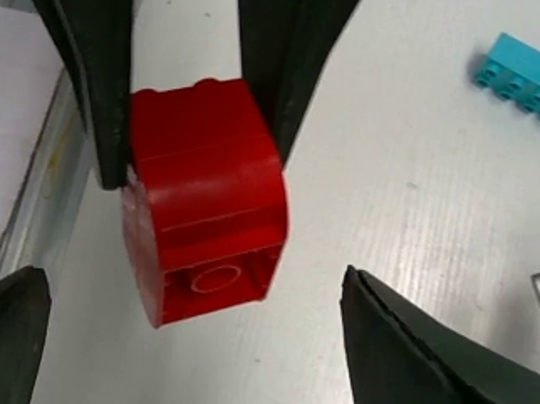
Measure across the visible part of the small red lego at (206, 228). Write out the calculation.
True size ~ 5.8 cm
Opposite edges: (184, 89), (220, 307)
Size in the image = sqrt((220 - 184)**2 + (307 - 89)**2) = 221 px
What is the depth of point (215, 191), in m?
0.146
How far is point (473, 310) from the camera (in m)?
0.392
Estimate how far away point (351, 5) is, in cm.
13.2
